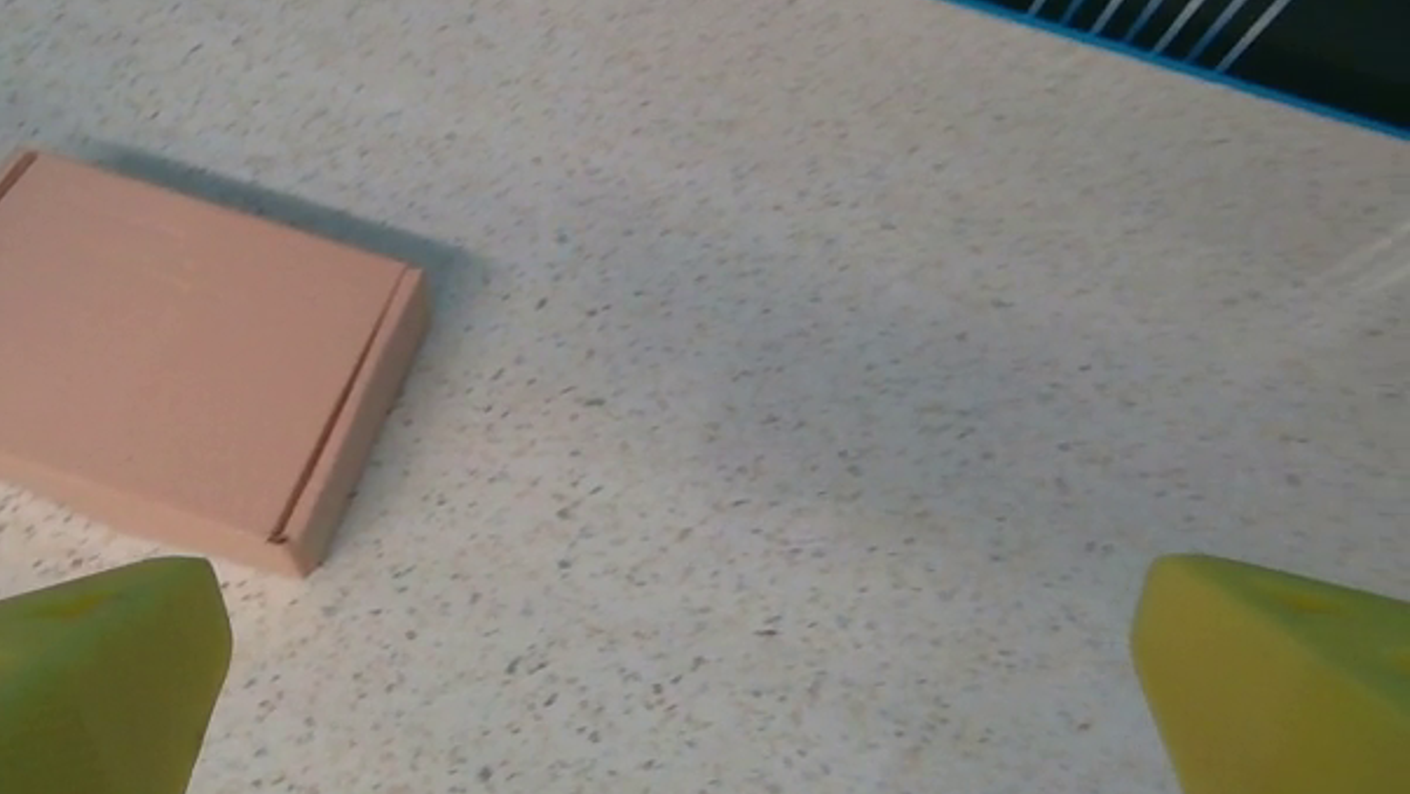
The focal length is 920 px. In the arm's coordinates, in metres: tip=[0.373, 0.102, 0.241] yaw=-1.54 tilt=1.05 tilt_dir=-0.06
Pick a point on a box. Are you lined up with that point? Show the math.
Box: at (174, 364)
Spot straight below the gripper: (564, 775)
Error right in the image ≈ -0.133 m
Error up in the image ≈ 0.111 m
Image right, in the arm's axes = (cos(yaw), sin(yaw)) = (cos(-1.54), sin(-1.54)) = (0.031, -1.000)
Image up, in the arm's axes = (-sin(yaw), cos(yaw)) = (1.000, 0.031)
Move = error right × image right + error up × image up = -0.133 × (0.031, -1.000) + 0.111 × (1.000, 0.031) = (0.107, 0.136) m
New position = tip + move = (0.373, 0.102) + (0.107, 0.136) = (0.480, 0.238) m
Distance to move = √(0.107² + 0.136²) = 0.173 m
Lined up (within 0.02 m)? 0.173 ≥ 0.02, so no
